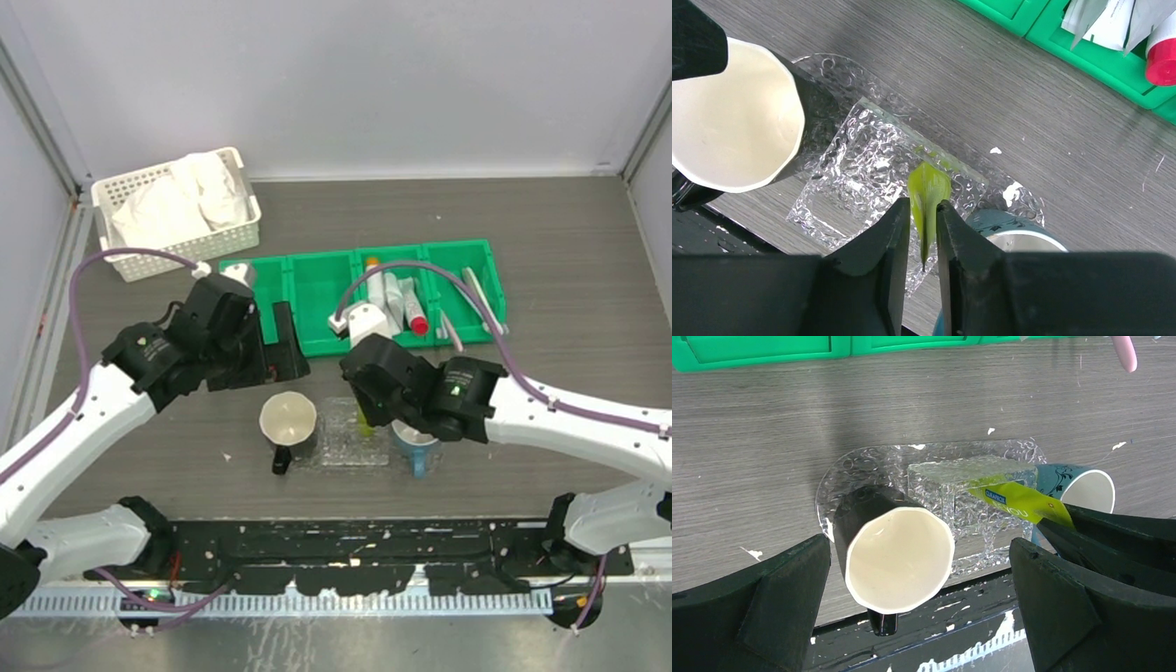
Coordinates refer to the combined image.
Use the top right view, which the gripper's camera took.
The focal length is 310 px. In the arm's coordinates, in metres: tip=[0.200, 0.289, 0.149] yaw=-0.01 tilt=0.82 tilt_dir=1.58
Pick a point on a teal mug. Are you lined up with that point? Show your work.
Teal mug: pixel (1013, 233)
Where the gripper would land, going straight down: (921, 205)
Error right in the image ~ 0.052 m
Error up in the image ~ -0.020 m
Image right, in the arm's axes = (cos(yaw), sin(yaw)) = (cos(-0.01), sin(-0.01)) = (1.000, -0.010)
Image up, in the arm's axes = (-sin(yaw), cos(yaw)) = (0.010, 1.000)
Move = error right * image right + error up * image up = 0.052 * (1.000, -0.010) + (-0.020) * (0.010, 1.000) = (0.052, -0.021) m
Goal = tip + move = (0.200, 0.289) + (0.052, -0.021) = (0.252, 0.268) m
Distance to move = sqrt(0.052**2 + (-0.021)**2) = 0.056 m
Lined up (within 0.02 m)? 0.056 >= 0.02, so no
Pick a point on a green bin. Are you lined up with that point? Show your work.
Green bin: pixel (1056, 37)
Where the gripper would land, going straight down: (921, 205)
Error right in the image ~ 0.100 m
Error up in the image ~ 0.114 m
Image right, in the arm's axes = (cos(yaw), sin(yaw)) = (cos(-0.01), sin(-0.01)) = (1.000, -0.010)
Image up, in the arm's axes = (-sin(yaw), cos(yaw)) = (0.010, 1.000)
Move = error right * image right + error up * image up = 0.100 * (1.000, -0.010) + 0.114 * (0.010, 1.000) = (0.101, 0.113) m
Goal = tip + move = (0.200, 0.289) + (0.101, 0.113) = (0.301, 0.402) m
Distance to move = sqrt(0.101**2 + 0.113**2) = 0.152 m
Lined up (within 0.02 m)? 0.152 >= 0.02, so no
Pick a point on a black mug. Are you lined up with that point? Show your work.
Black mug: pixel (724, 125)
Where the gripper would land, going straight down: (921, 205)
Error right in the image ~ -0.125 m
Error up in the image ~ 0.042 m
Image right, in the arm's axes = (cos(yaw), sin(yaw)) = (cos(-0.01), sin(-0.01)) = (1.000, -0.010)
Image up, in the arm's axes = (-sin(yaw), cos(yaw)) = (0.010, 1.000)
Move = error right * image right + error up * image up = -0.125 * (1.000, -0.010) + 0.042 * (0.010, 1.000) = (-0.125, 0.043) m
Goal = tip + move = (0.200, 0.289) + (-0.125, 0.043) = (0.075, 0.332) m
Distance to move = sqrt((-0.125)**2 + 0.043**2) = 0.132 m
Lined up (within 0.02 m)? 0.132 >= 0.02, so no
